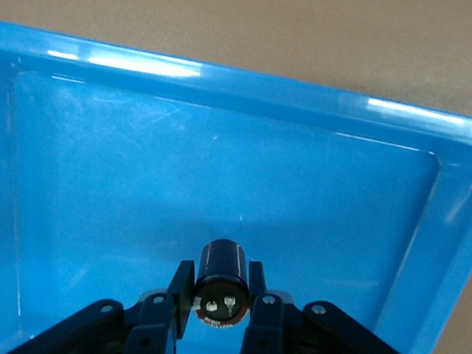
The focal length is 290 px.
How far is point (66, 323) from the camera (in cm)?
10.1
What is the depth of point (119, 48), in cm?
13.9
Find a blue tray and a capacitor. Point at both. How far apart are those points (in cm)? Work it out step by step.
Blue tray: at (141, 156), depth ≈ 19.2 cm
Capacitor: at (222, 291), depth ≈ 14.4 cm
Offset across the image ≈ 9.2 cm
Depth offset = 19.2 - 14.4 = 4.8 cm
Straight-line distance = √(offset across the image² + depth offset²) = √(9.2² + 4.8²) = 10.4 cm
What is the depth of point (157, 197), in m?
0.20
